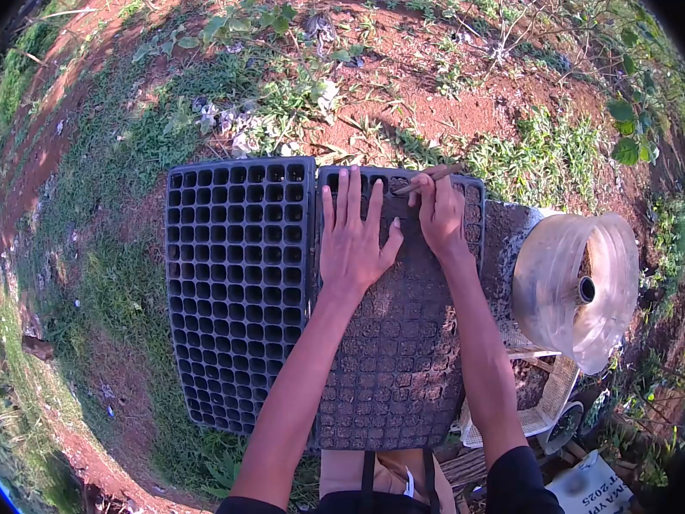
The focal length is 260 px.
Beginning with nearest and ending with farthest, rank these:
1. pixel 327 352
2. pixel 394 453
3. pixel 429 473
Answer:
pixel 327 352, pixel 429 473, pixel 394 453

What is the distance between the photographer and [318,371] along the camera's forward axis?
29.3 cm

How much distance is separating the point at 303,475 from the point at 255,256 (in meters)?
1.35

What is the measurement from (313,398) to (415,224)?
0.920 ft

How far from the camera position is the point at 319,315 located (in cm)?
33.3

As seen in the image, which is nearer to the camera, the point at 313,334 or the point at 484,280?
the point at 313,334

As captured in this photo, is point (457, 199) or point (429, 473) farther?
point (429, 473)

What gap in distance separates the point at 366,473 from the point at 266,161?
62.7 centimetres

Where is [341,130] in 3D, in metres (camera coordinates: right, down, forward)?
(0.001, -0.573, 1.091)

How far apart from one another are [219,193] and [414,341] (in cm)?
39.6

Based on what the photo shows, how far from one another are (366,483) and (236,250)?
0.52 meters

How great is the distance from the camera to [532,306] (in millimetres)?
316

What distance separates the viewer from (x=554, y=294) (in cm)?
27.1

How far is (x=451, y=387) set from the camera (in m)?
0.41

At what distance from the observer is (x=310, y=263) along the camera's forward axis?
40.3cm

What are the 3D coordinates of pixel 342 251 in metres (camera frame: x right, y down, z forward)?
(0.000, -0.007, 0.356)

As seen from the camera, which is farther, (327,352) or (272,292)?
(272,292)

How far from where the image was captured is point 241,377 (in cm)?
40.9

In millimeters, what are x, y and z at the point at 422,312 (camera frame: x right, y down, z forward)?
(127, 87, 395)

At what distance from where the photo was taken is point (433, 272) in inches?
15.33

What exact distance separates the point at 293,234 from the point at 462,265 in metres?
0.26

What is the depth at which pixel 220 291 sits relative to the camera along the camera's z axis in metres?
0.40

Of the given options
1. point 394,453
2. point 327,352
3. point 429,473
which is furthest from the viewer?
point 394,453
